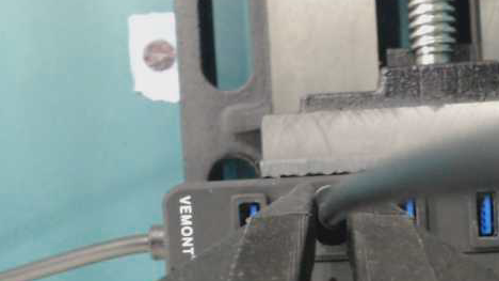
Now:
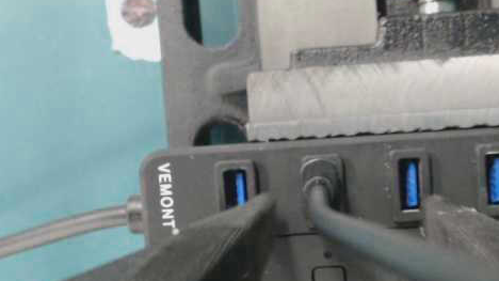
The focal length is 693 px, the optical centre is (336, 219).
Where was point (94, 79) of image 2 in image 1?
[116, 118]
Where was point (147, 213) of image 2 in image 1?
[169, 240]
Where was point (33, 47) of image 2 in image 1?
[61, 88]
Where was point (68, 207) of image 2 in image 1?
[89, 236]
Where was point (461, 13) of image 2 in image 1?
[454, 64]
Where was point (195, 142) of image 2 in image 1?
[210, 177]
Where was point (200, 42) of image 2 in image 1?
[216, 85]
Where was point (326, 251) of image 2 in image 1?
[331, 277]
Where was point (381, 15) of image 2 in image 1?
[382, 65]
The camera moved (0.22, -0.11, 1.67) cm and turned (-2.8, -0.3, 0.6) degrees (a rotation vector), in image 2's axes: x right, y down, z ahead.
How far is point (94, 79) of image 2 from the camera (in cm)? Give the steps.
In image 1: (116, 118)
Lens distortion: small
With the camera's turn undone = (116, 118) rotated by (2.8, 0.3, -0.6) degrees = (117, 86)
Shift in x = 117 - 94 = 23 px
Pixels from centre = 117 - 336 = -219 px
Depth = (focal length × move right - pixels from centre × move ahead) / shift = (693 × 0.22 - (-219) × 1.67) / 23 = (152.46 - (-365.73)) / 23 = 518.19 / 23 = 22.5 cm
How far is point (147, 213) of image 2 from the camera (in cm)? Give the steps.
In image 1: (169, 240)
Lens distortion: small
With the camera's turn undone = (169, 240) rotated by (2.8, 0.3, -0.6) degrees = (173, 208)
Shift in x = 173 - 147 = 26 px
Pixels from centre = 173 - 336 = -163 px
Depth = (focal length × move right - pixels from centre × move ahead) / shift = (693 × 0.22 - (-163) × 1.67) / 26 = (152.46 - (-272.21)) / 26 = 424.67 / 26 = 16.3 cm
